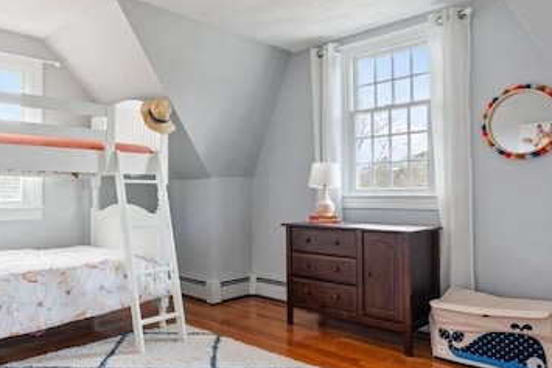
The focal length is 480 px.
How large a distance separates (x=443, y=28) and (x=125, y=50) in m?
2.34

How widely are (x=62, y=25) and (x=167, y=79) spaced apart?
3.34 ft

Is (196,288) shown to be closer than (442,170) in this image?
No

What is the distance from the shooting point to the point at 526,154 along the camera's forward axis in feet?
10.3

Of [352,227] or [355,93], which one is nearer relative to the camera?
[352,227]

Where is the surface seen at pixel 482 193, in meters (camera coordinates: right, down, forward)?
(1.39, 0.07, 3.34)

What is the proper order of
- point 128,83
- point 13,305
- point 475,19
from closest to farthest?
point 13,305 → point 475,19 → point 128,83

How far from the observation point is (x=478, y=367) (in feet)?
9.45

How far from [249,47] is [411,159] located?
1.65 m

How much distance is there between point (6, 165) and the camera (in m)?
2.74

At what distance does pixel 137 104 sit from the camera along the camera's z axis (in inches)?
163

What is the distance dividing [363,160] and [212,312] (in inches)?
72.3

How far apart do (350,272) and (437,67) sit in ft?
5.14

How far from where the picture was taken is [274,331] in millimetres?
3573

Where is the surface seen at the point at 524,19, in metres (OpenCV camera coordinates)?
(1.03, -0.69, 2.09)

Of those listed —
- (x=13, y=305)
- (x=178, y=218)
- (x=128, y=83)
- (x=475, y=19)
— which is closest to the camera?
(x=13, y=305)

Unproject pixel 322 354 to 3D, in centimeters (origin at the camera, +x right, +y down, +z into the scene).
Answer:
(29, 110, 307)

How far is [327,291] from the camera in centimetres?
355

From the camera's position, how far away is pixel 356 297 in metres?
3.37

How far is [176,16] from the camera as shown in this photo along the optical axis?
357 centimetres

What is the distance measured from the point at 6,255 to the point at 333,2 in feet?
9.97

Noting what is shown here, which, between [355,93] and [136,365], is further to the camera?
[355,93]

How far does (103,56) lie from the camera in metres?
3.90
